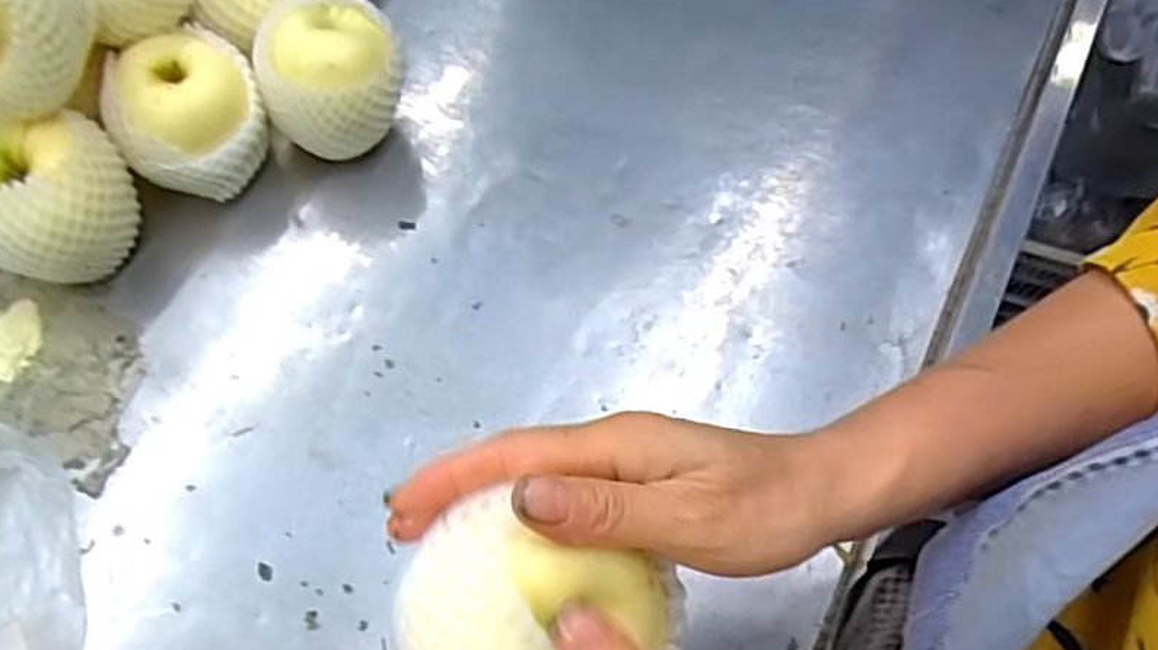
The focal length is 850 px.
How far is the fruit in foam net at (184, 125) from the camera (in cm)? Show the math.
Edge pixels: (188, 25), (189, 196)
True size ≈ 11.1 cm
Size in the image = √((189 − 188)² + (196 − 25)²) = 171 px
Distance from the camera = focal length × true size / size in the image = 850 × 11.1 / 171 = 55.2 cm
